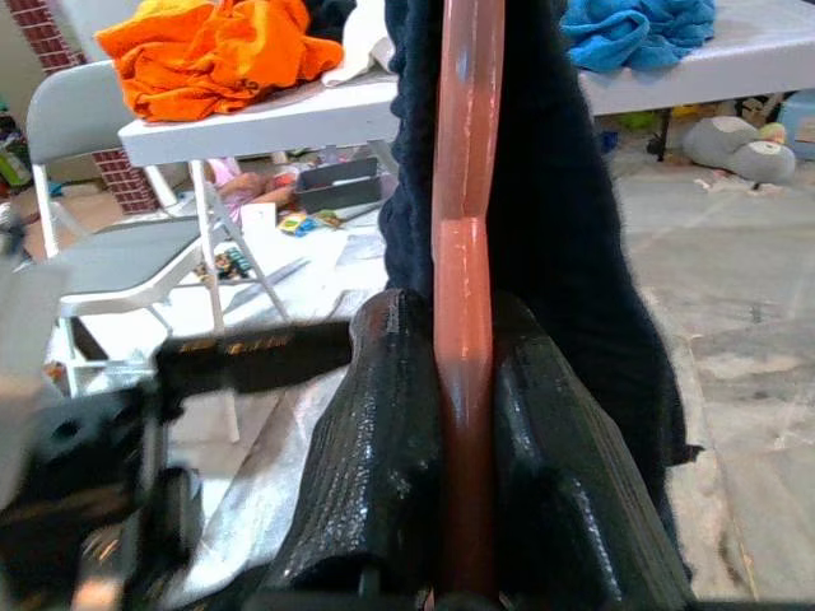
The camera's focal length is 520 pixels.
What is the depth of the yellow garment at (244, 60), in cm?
64.2
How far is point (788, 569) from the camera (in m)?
0.781
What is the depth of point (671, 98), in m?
0.490
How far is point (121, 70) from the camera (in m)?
0.644
